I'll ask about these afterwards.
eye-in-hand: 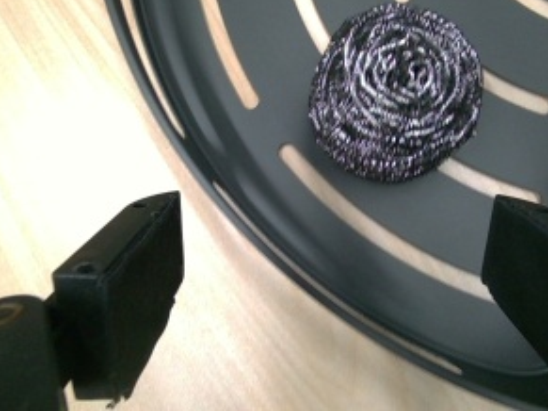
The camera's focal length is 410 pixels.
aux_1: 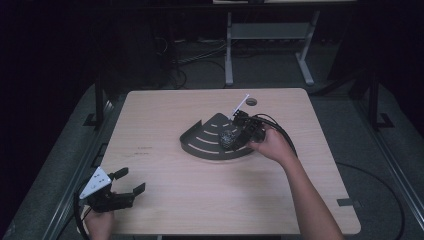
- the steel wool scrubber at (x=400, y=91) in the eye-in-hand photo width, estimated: 5.7cm
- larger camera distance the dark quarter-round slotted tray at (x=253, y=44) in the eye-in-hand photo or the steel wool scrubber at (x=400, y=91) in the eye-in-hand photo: the dark quarter-round slotted tray
